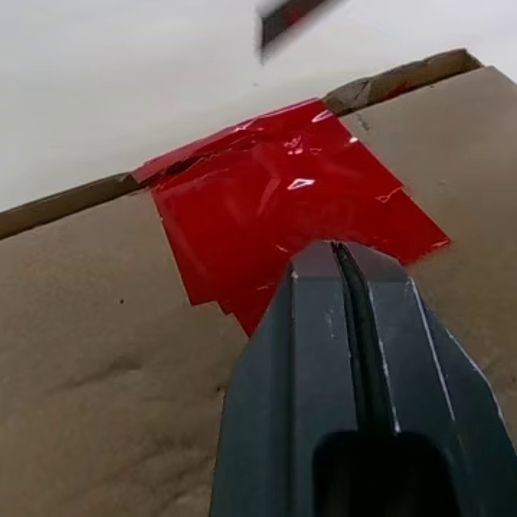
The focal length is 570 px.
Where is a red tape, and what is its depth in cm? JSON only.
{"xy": [285, 208], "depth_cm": 12.1}
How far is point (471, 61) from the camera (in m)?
0.17
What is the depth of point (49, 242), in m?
0.12
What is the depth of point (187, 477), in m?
0.08
